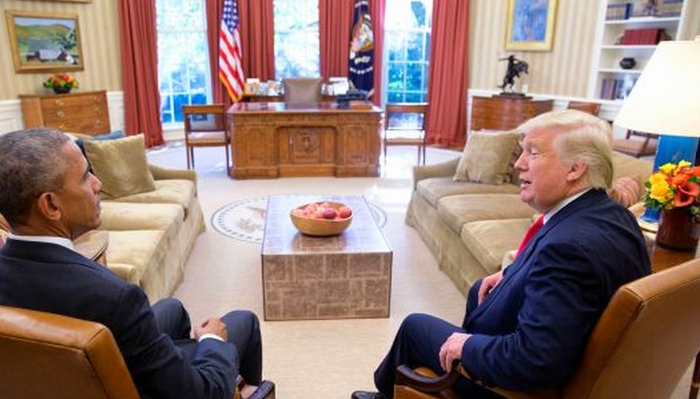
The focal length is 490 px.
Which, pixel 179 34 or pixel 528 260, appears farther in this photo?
pixel 179 34

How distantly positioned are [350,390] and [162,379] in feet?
4.26

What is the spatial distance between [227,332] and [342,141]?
4184 mm

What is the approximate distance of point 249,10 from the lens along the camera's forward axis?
23.0 ft

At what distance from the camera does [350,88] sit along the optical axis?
6655mm

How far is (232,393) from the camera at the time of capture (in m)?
1.34

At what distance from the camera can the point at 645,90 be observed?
208 centimetres

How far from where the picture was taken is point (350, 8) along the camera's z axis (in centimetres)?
726

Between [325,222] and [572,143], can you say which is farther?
[325,222]

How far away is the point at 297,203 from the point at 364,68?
173 inches

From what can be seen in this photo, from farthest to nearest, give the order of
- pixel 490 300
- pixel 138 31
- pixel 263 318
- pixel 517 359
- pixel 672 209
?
pixel 138 31 > pixel 263 318 > pixel 672 209 > pixel 490 300 > pixel 517 359

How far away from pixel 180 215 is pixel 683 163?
2879mm

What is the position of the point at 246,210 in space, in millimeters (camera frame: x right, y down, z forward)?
(-996, 102, 4674)

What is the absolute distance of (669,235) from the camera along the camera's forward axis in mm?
2097

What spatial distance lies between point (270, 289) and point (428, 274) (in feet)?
3.94

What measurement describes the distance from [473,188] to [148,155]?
16.0ft

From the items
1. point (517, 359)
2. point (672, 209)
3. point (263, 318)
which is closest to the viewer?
point (517, 359)

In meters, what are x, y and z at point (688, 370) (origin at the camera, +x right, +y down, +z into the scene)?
(1.65, 0.83, 2.47)

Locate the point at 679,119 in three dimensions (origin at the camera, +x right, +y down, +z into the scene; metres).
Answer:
(1.29, -0.31, 1.97)

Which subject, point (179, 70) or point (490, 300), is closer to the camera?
point (490, 300)

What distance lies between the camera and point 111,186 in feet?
11.4

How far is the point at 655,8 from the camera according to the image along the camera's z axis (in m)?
5.49

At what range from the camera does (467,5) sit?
7.14m
